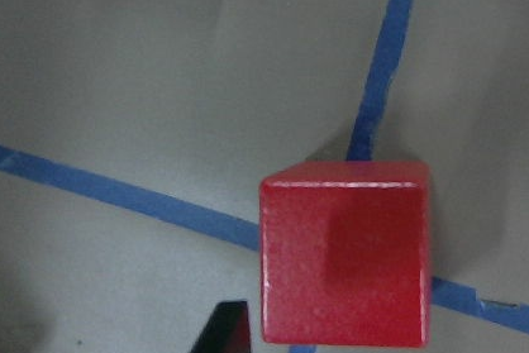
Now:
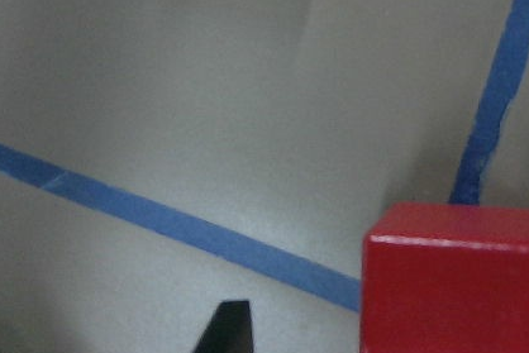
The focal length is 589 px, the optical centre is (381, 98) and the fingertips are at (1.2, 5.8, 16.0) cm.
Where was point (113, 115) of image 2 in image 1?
[55, 101]
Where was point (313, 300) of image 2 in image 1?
[236, 249]
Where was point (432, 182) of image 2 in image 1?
[331, 144]
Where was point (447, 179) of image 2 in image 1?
[343, 141]
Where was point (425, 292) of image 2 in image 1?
[308, 224]
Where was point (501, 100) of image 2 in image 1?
[385, 73]
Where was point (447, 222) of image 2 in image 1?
[329, 169]
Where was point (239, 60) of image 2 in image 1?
[164, 48]
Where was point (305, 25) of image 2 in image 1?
[219, 16]
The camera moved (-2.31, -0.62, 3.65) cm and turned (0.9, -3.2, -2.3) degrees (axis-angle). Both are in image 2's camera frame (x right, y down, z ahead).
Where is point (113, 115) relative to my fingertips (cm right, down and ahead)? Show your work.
In image 1: (55, 101)
Lens distortion: small
With the camera's turn undone = (55, 101) rotated by (-0.9, 3.2, 2.3) degrees = (97, 98)
Disparity in y = 98 − 115 = -17 px
Pixels from centre = 98 − 98 = 0 px
Depth = (focal length × move down − pixels from centre × move ahead) / disparity = (589 × (-0.62) − 0 × 3.65) / (-17) = (-365.18 − 0) / (-17) = -365.18 / (-17) = 21.5 cm
Right of the camera = (x − centre x) × depth / focal length = (113 − 381) × 21.5 / 589 = -9.8 cm
Down from the camera = (y − centre y) × depth / focal length = (115 − 98) × 21.5 / 589 = 0.6 cm
From the fingertips = (right, down, depth) − fingertips = (-9.8, 0.6, 21.5) − (1.2, 5.8, 16.0) = (-11.0, -5.2, 5.5) cm
If I closed now, would that point be between the fingertips? no
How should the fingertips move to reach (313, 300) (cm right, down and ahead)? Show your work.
In image 1: (236, 249)
Lens distortion: small
With the camera's turn undone = (236, 249) rotated by (-0.9, 3.2, 2.3) degrees = (264, 252)
Disparity in x = 264 − 313 = -49 px
Pixels from centre = 264 − 381 = -117 px
Depth = (focal length × move right − pixels from centre × move ahead) / disparity = (589 × (-2.31) − (-117) × 3.65) / (-49) = (-1360.59 − (-427.05)) / (-49) = -933.54 / (-49) = 19.1 cm
Right of the camera = (x − centre x) × depth / focal length = (313 − 381) × 19.1 / 589 = -2.2 cm
Down from the camera = (y − centre y) × depth / focal length = (300 − 98) × 19.1 / 589 = 6.6 cm
From the fingertips = (right, down, depth) − fingertips = (-2.2, 6.6, 19.1) − (1.2, 5.8, 16.0) = (-3.4, 0.8, 3.1) cm
If I closed now, would that point be between the fingertips? no
